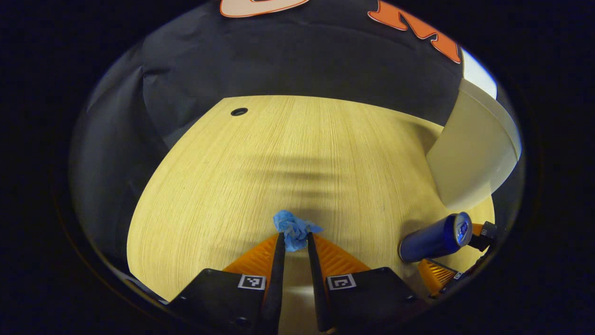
Q: How far from the camera would you say pixel (268, 229) is?
A: 7.0 inches
Q: What's the depth of pixel (251, 244) in this frame?
A: 6.4 inches
Q: So how far away from us is pixel (338, 271) in this picture?
A: 2.7 inches
Q: If you measured straight from pixel (350, 261) to pixel (251, 244) with a ruler, what would you get?
A: 5.2 inches
Q: i need the depth for pixel (277, 265)
A: 3.0 inches
Q: the camera and pixel (197, 269) more than 10 inches apart?
A: no
